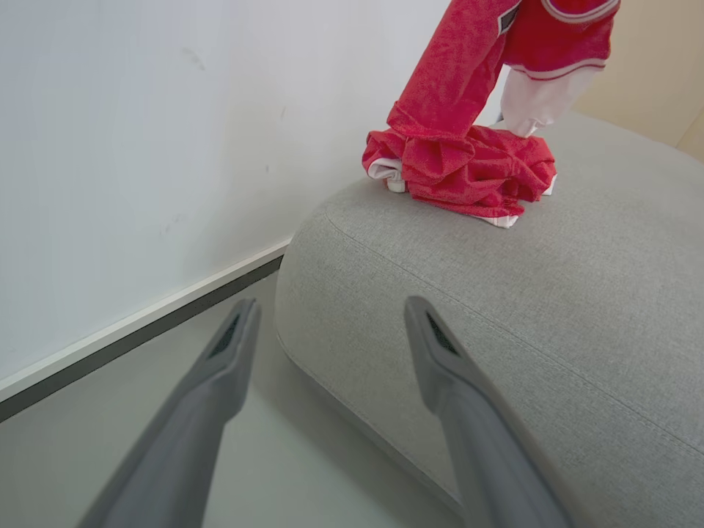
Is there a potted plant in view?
No, there isn't.
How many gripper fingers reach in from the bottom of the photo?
Two.
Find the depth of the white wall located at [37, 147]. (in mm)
about 350mm
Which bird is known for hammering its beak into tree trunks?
The woodpecker.
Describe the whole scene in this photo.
A large grey upholstered piece of furniture stands on a smooth grey floor beside a pale wall. Crumpled red fabric with white parts rests on top of it, with more of it rising towards the top of the photo. Two grey gripper fingers reach in from the bottom edge.
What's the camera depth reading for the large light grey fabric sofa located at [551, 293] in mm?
about 355mm
